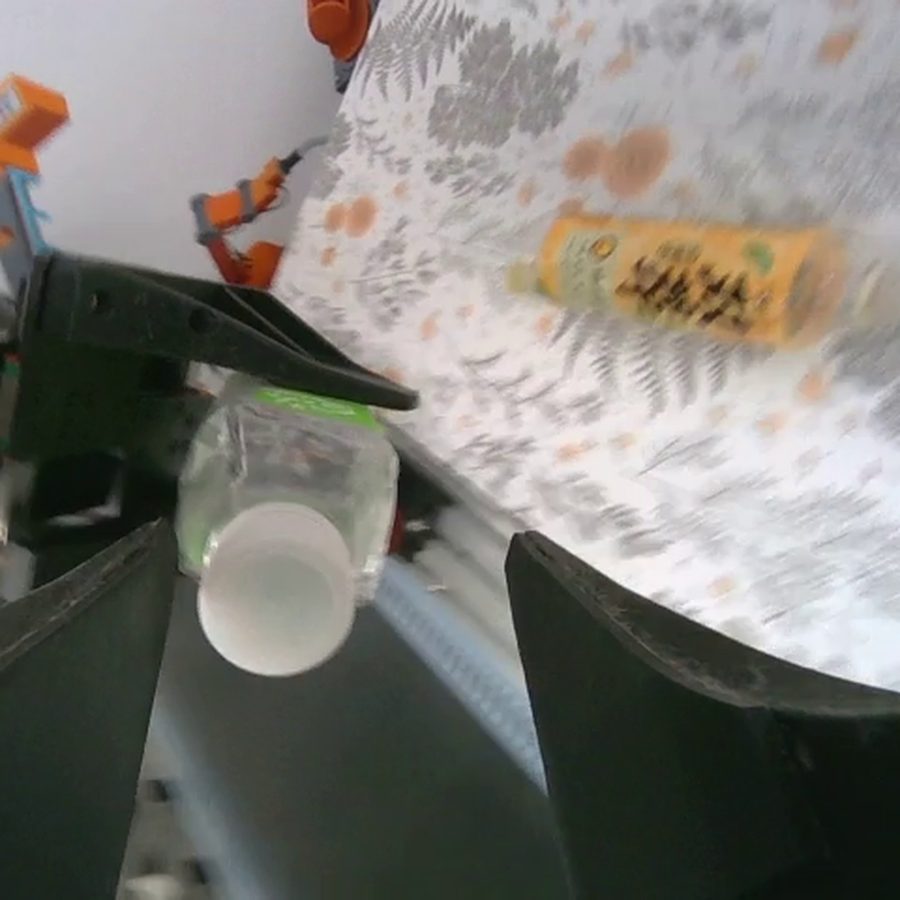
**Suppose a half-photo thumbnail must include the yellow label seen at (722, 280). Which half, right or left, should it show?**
Right.

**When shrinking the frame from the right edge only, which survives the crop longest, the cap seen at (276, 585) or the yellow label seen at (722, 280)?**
The cap.

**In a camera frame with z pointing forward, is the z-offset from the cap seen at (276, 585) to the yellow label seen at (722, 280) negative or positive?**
Positive.

